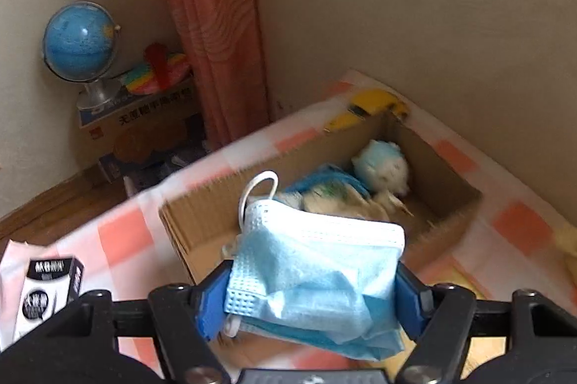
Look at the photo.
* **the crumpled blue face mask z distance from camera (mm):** 121
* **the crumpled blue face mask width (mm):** 57
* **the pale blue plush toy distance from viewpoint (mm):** 329
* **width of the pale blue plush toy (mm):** 59
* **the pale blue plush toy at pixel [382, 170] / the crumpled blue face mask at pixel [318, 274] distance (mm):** 220
